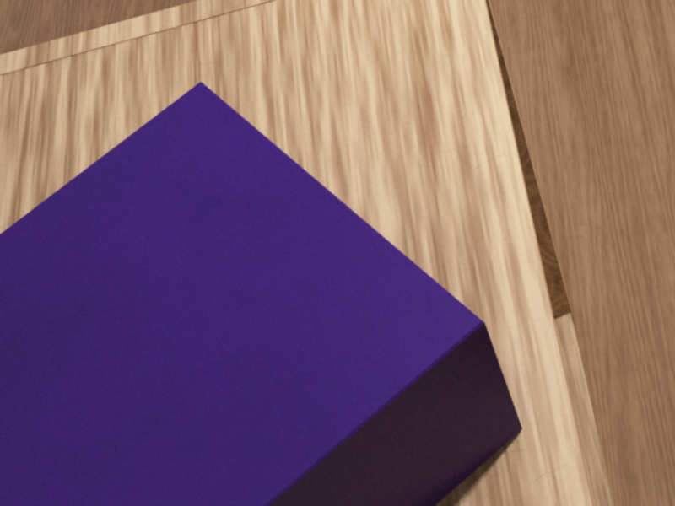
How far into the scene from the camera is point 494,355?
18.37 inches

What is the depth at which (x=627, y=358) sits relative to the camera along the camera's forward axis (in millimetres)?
893

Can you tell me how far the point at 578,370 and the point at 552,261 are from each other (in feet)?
0.240

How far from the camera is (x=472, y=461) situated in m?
0.496

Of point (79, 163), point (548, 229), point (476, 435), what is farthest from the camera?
point (548, 229)

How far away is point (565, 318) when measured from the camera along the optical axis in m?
0.906

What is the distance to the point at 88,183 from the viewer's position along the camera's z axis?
1.772 ft

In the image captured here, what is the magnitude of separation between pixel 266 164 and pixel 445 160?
0.102 meters

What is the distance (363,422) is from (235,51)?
0.278 meters

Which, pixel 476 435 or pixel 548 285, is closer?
pixel 476 435

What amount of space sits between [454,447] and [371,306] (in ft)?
0.193

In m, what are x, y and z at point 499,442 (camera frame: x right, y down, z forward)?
(0.058, 0.067, 0.500)

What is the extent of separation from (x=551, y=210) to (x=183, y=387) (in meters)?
0.553

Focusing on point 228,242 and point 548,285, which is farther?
point 548,285

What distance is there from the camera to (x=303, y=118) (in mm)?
631

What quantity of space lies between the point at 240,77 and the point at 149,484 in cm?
26.1

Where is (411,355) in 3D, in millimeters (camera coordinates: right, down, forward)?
(24, 33, 452)

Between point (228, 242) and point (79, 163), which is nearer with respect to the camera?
point (228, 242)

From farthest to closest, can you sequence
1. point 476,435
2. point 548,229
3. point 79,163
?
point 548,229 → point 79,163 → point 476,435

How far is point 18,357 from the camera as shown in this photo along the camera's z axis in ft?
1.631

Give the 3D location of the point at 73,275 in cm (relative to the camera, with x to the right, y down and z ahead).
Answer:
(-9.6, 0.8, 51.4)

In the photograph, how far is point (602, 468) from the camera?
0.836 meters

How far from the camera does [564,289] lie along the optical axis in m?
0.888
